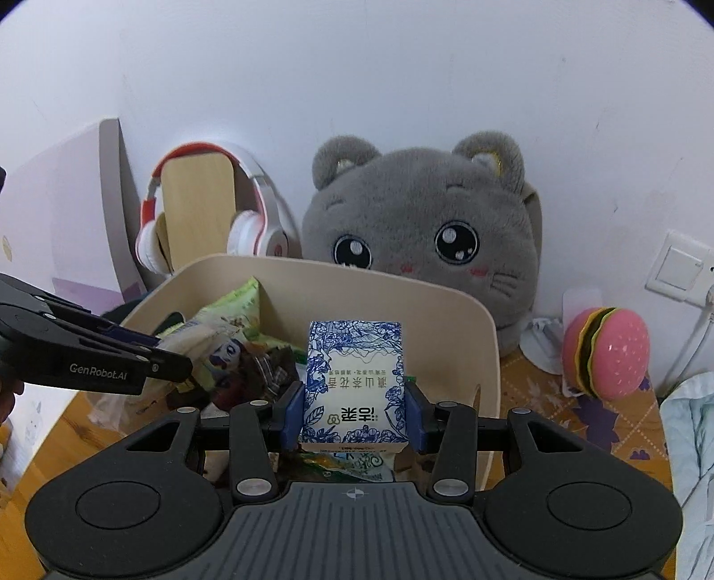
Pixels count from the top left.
Next, the distance between the blue-and-white tissue pack at (355, 379) and the point at (546, 121).
around 319 millimeters
please estimate depth for the pink burger toy at (603, 353)
around 242 millimeters
What's the distance between the bin at (446, 308) and the pink burger toy at (603, 353)?
around 158 millimeters
The blue-and-white tissue pack at (355, 379): less than 91 millimeters from camera? Reply YES or NO.
NO
Which of these two is further from the camera: the point at (441, 153), the point at (321, 256)?
the point at (321, 256)
I want to know how far the bin at (446, 308) is from the camera.
around 272 millimeters
Not the pixel distance, the real one: how far is the point at (564, 92) from the point at (441, 153)?
around 154 millimeters
How far is the point at (564, 92) from me, looking through this camera?
around 229 millimeters
